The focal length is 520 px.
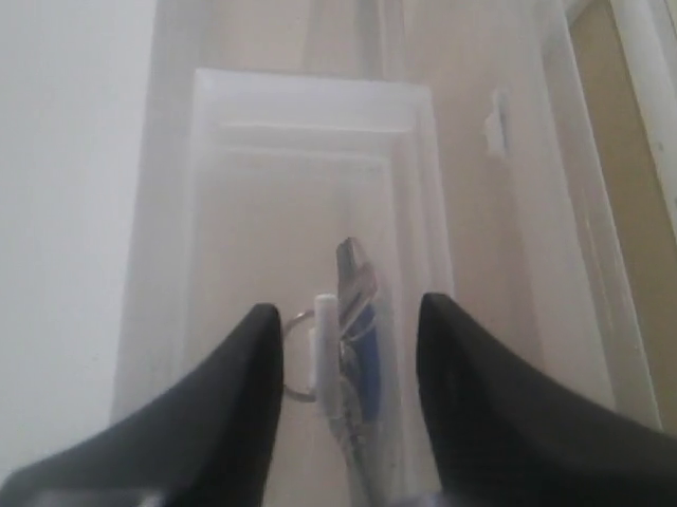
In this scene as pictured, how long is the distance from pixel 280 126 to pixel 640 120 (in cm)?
18.6

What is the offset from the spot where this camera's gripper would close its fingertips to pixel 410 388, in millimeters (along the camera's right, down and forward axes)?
(23, 21, 54)

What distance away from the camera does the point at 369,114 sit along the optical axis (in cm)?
24.3

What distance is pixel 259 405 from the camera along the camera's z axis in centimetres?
10.6

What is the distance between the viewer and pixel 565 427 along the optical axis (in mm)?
64

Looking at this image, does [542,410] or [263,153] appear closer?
[542,410]

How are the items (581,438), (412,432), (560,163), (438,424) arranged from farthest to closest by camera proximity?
(560,163), (412,432), (438,424), (581,438)

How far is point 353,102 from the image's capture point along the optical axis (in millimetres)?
241

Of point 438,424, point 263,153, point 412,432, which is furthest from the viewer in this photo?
point 263,153

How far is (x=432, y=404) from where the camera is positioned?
96 millimetres

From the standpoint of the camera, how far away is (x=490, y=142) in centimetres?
25.7

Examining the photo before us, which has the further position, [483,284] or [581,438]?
[483,284]

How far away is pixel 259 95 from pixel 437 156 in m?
0.088

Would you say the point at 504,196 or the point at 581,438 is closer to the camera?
the point at 581,438

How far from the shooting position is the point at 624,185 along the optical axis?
0.269 m

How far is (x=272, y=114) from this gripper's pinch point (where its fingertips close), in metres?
0.130

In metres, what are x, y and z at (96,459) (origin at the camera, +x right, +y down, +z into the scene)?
(-0.028, 0.027, 0.062)

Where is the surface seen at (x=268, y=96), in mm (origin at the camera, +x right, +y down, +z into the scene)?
(-29, -56, 220)

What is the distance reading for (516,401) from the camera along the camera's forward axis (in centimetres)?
7.3

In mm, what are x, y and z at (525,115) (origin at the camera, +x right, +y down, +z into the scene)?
(96, -58, 267)

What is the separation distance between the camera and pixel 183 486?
0.207 ft

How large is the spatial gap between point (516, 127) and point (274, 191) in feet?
0.435

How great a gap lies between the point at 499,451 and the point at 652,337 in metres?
0.228

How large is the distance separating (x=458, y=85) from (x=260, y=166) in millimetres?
118

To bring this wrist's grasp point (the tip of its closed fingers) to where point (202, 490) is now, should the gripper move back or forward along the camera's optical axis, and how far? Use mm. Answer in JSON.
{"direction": "back", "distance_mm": 49}

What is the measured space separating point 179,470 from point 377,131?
198 mm

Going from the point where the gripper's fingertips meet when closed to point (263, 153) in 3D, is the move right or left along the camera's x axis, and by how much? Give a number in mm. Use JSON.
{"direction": "left", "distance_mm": 31}
